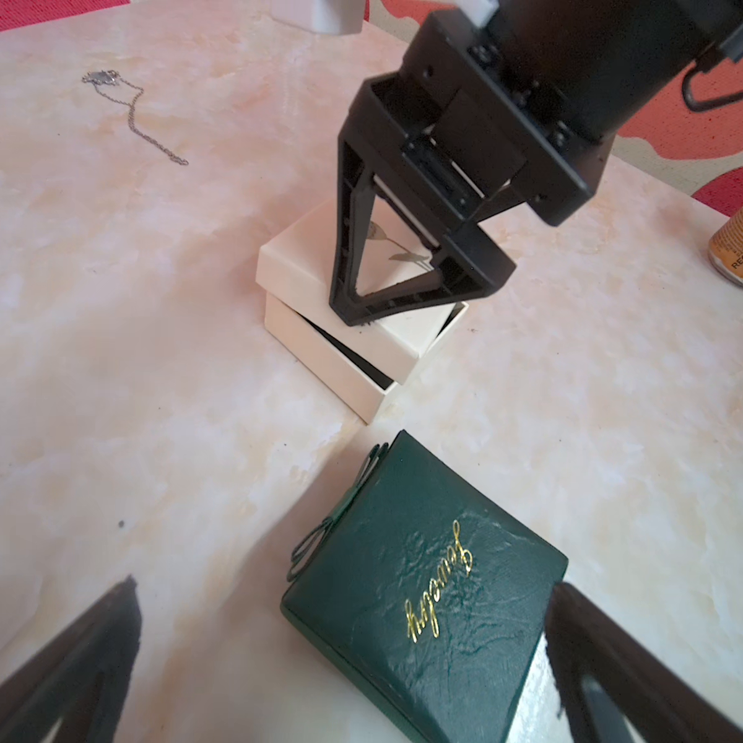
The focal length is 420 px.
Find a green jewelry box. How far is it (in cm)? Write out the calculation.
Location: (421, 576)
Opposite edges: (362, 692), (503, 511)
Size in pixels = √((503 - 362)² + (692 - 511)²) = 229 px
True size ≈ 8.4 cm
Depth = focal length · true size / size in pixels = 420 · 8.4 / 229 = 15.4 cm
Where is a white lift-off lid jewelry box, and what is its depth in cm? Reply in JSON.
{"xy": [363, 360], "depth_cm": 21.2}
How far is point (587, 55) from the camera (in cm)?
10.9
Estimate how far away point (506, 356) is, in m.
0.27
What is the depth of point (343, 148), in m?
0.14
